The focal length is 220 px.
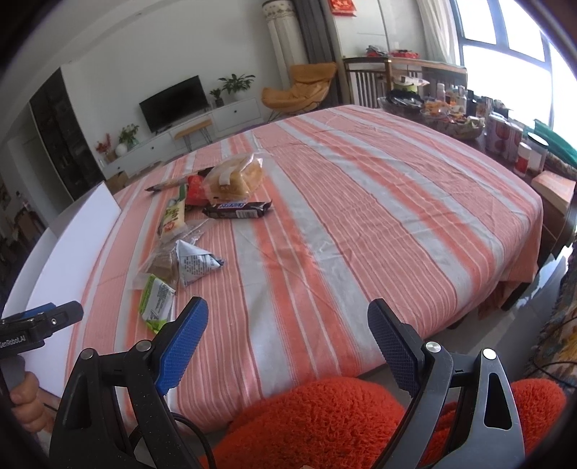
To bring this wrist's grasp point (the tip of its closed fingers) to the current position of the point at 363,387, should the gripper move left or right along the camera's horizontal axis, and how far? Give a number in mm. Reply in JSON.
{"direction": "right", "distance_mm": 50}

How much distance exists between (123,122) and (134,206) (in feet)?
9.303

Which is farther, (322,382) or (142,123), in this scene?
(142,123)

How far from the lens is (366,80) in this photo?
168.5 centimetres

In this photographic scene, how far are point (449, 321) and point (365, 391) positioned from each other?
0.121m

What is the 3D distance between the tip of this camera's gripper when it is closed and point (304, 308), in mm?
66

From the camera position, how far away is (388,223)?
236 millimetres

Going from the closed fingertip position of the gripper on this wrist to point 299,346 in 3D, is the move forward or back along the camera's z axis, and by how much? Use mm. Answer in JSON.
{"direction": "forward", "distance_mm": 35}

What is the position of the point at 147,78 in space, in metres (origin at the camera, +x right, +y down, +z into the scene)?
(-1.764, -2.055, 1.875)

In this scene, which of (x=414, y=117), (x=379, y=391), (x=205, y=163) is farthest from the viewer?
(x=414, y=117)

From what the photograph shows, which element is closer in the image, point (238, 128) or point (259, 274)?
point (259, 274)

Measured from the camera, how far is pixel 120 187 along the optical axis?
2177mm

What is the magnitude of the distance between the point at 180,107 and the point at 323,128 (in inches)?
104.86

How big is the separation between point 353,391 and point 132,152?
3.219 m

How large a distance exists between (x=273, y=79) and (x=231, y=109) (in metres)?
0.705

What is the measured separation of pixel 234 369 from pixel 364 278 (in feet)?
0.461

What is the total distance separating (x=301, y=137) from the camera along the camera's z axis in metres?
0.497

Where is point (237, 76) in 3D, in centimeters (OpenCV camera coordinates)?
(-61.3, -207.6, 225.6)

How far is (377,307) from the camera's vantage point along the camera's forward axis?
0.096 meters

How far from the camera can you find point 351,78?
1.880 m

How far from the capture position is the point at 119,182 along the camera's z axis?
2.153 metres

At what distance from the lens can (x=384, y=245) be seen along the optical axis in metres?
0.217

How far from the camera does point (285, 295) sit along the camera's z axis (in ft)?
0.663

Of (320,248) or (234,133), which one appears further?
(234,133)

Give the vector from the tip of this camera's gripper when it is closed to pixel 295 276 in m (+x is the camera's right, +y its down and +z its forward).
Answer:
(0.009, 0.001, 0.086)

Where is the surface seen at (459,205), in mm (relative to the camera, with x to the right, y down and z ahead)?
(231, -43, 226)

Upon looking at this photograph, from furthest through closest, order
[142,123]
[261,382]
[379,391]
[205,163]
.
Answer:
[142,123]
[205,163]
[261,382]
[379,391]
